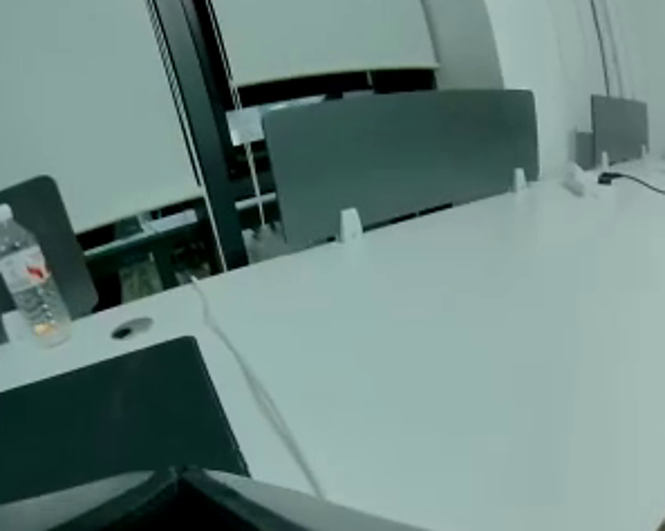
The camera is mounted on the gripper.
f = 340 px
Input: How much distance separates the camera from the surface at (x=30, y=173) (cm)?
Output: 49
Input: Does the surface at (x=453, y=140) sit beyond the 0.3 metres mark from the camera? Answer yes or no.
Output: Yes
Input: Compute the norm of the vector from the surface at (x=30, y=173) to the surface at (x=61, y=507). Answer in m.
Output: 0.73
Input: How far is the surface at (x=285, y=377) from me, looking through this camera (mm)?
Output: 306
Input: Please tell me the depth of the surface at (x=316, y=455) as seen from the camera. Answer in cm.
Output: 22
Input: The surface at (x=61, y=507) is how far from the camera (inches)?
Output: 2
